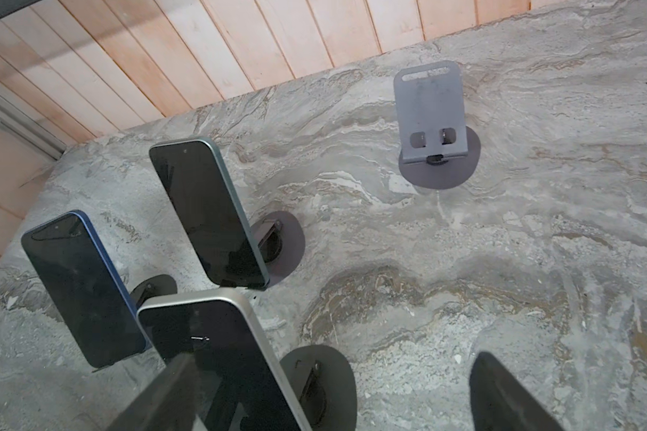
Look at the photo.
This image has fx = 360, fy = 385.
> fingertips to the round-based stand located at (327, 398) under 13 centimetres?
no
